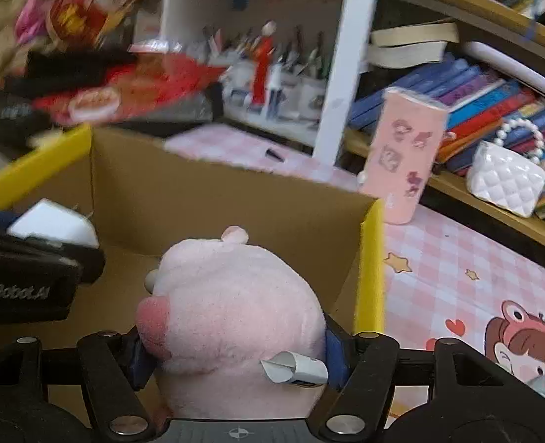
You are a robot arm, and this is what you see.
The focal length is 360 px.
Distance of the point at (x=181, y=378) from the lens (inches)? Round it. Leave out the unit. 4
Between the point at (x=19, y=349) and the point at (x=229, y=389), which is further from where the shot was taken? point at (x=229, y=389)
Distance of the point at (x=217, y=295) from the lens (inches)? Round it. Leave out the unit. 4
Please tell me the depth of the point at (x=167, y=284) as seen from the camera. Give it in inches. Round it. Leave out the unit. 5
From the camera, how far is the point at (x=420, y=177) (inches)? Round it. Leave out the unit. 17
Give me the depth of the point at (x=453, y=261). Give it in inches. Round it. Leave out the unit. 17
